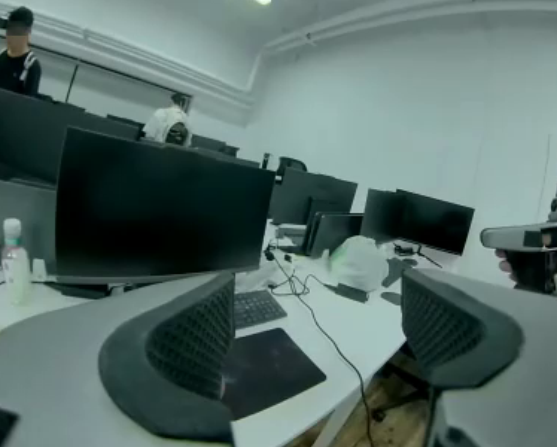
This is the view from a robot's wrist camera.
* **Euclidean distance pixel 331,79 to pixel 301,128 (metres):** 0.71
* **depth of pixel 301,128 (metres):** 2.55
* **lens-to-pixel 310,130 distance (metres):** 2.44
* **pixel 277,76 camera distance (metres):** 2.94
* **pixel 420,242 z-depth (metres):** 1.38
